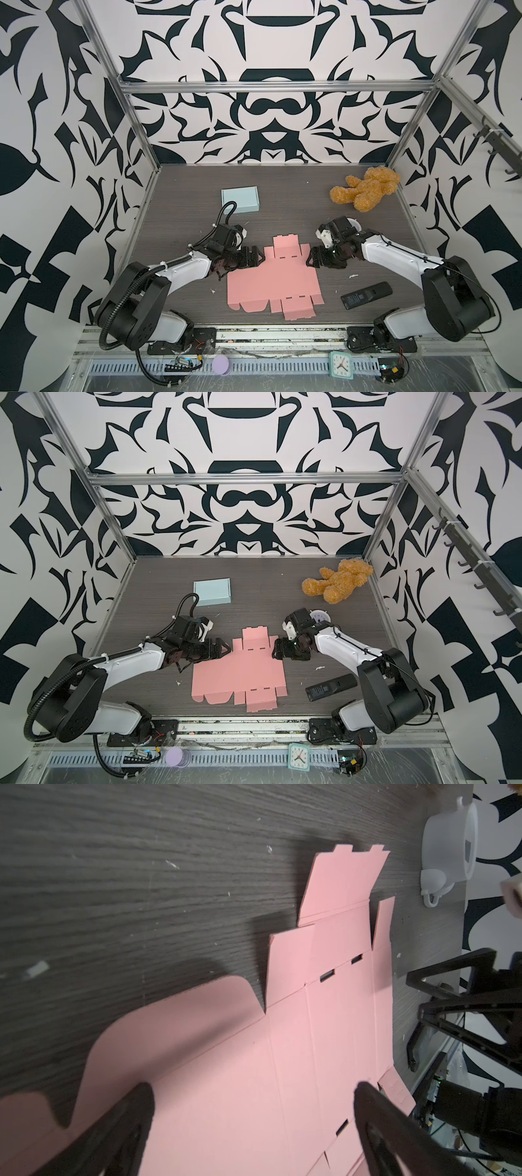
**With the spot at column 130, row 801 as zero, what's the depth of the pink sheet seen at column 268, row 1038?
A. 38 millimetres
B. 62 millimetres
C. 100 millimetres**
B

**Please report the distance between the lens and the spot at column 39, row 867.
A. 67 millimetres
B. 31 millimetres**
A

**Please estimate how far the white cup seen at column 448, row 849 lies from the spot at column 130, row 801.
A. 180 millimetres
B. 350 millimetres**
B

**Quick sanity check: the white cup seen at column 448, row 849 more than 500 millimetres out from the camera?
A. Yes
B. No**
B

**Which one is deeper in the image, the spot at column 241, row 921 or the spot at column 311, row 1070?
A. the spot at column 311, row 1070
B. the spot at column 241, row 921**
A

